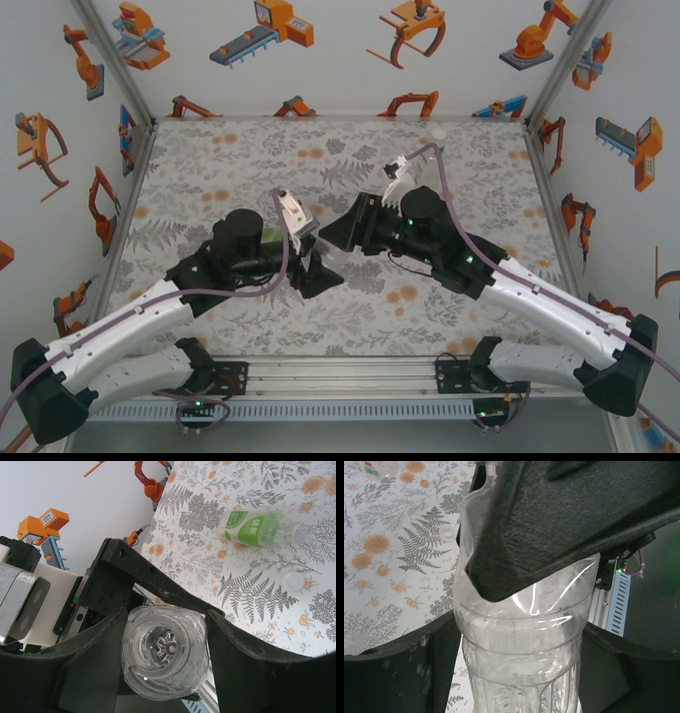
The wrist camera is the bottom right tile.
Prompt: If you stretched a string from the surface at (388, 484) straight to the surface at (507, 702), how long would it be? Roughly is fine.
Response: 49 centimetres

Prompt: If you stretched a string from the surface at (431, 472) straight to the surface at (429, 688), how long would it be? Roughly is fine.
Response: 50 centimetres

Prompt: If you stretched a string from the surface at (410, 578) straight to the surface at (508, 496), how long would it be? Roughly is fine.
Response: 36 centimetres

Prompt: Estimate depth: the surface at (429, 688). Roughly is fine.
Response: 9 centimetres

Prompt: The surface at (431, 472) and the surface at (410, 578): which of them is farther from the lens?
Response: the surface at (431, 472)

Prompt: is the camera less than 5 centimetres away from the surface at (507, 702)
Response: no

